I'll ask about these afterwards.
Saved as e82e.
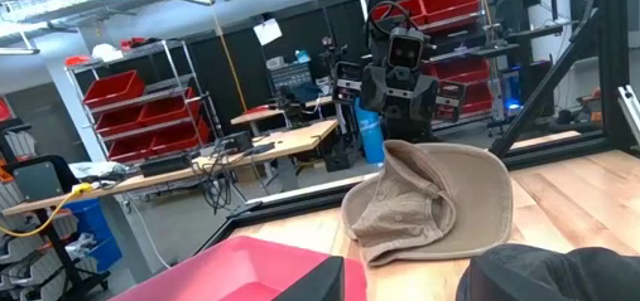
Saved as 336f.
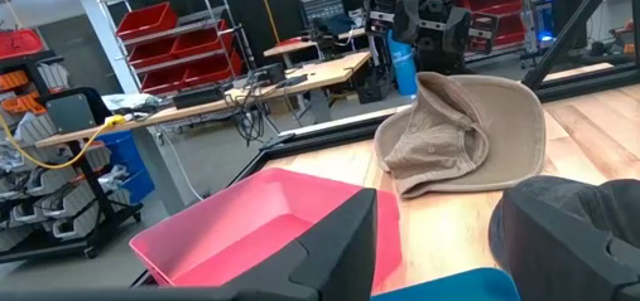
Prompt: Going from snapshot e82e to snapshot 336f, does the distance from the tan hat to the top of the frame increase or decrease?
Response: decrease

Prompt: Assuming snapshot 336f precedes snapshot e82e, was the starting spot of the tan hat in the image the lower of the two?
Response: no

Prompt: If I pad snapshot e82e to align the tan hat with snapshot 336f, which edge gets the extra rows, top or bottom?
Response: bottom

